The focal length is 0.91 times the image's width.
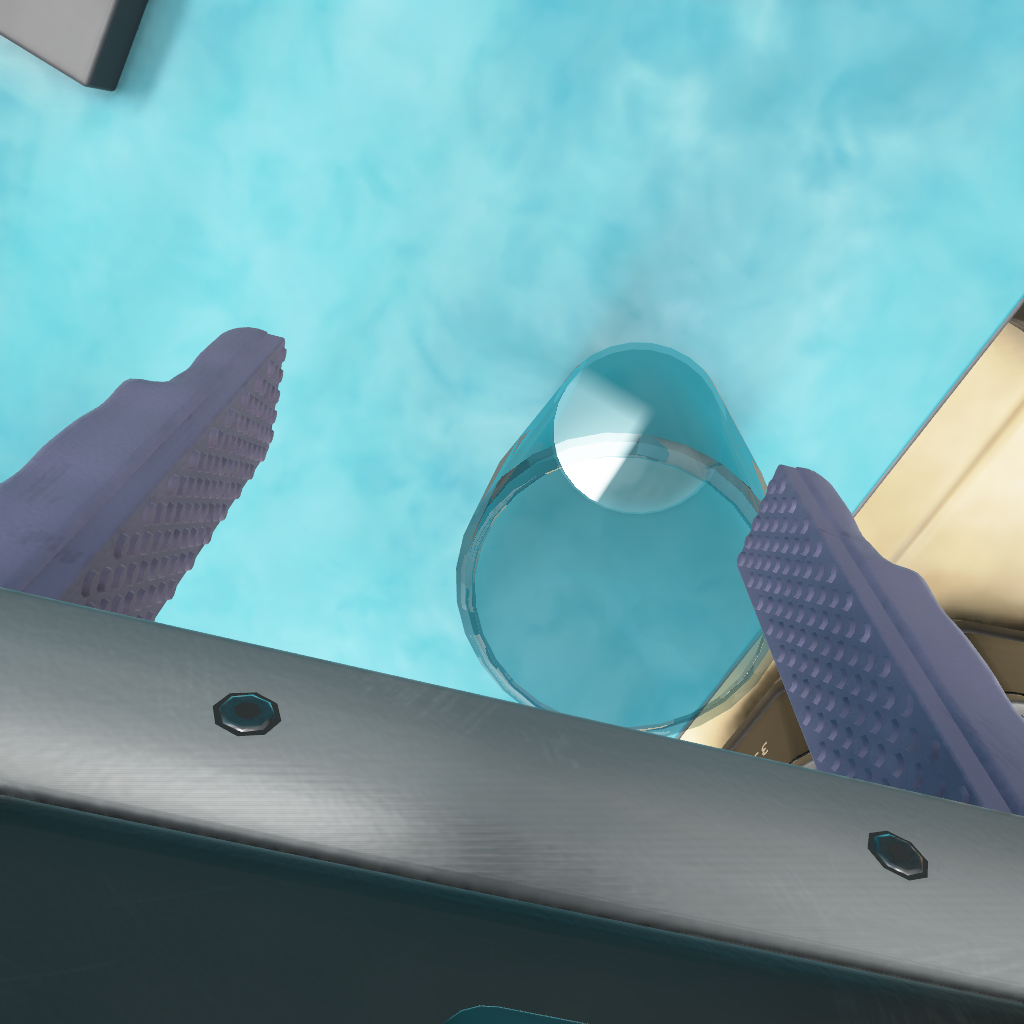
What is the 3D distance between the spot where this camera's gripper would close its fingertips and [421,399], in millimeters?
192

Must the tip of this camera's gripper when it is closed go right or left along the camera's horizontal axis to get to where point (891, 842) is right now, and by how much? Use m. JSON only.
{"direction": "right", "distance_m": 0.027}

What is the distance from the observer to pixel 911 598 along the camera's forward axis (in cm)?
14.2

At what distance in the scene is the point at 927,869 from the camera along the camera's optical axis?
0.235 ft

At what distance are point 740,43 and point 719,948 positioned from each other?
321 millimetres

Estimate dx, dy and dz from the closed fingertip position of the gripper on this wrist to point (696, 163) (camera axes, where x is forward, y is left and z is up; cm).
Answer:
(14.2, -6.2, 11.1)

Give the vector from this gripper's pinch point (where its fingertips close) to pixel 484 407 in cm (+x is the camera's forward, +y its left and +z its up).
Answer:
(18.2, 1.3, 3.0)

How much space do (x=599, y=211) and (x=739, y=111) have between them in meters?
0.06

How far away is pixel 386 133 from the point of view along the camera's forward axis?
340mm

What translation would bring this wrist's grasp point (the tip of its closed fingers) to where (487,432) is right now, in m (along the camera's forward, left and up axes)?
(0.185, 0.012, 0.020)

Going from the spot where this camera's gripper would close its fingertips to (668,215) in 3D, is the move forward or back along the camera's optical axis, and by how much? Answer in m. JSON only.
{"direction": "forward", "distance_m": 0.149}

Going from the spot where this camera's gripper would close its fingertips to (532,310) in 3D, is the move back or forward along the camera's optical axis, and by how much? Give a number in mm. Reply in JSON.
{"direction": "forward", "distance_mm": 167}

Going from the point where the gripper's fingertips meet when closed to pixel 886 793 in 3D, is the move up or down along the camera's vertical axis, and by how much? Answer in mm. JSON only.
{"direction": "down", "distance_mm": 35}

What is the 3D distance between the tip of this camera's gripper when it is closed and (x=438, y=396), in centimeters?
18.9

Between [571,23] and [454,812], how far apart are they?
318 mm

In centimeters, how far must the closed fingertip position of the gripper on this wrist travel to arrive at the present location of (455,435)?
19.0

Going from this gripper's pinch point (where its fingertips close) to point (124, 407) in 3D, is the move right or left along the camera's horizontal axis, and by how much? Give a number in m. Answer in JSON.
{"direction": "left", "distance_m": 0.056}

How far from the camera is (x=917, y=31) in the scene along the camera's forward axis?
0.30 metres

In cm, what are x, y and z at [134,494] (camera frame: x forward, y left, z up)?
(11.2, 4.5, 0.2)

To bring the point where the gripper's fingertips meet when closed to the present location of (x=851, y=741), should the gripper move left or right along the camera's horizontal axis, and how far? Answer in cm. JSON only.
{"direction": "right", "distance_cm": 4.5}
